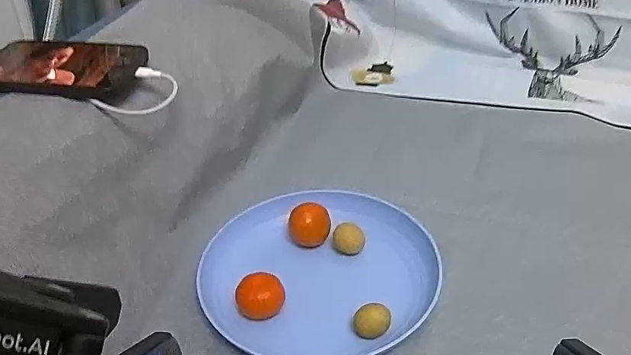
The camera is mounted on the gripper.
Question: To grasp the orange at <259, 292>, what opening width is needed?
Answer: Approximately 3.9 centimetres

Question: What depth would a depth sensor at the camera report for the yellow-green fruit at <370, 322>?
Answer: Approximately 41.4 centimetres

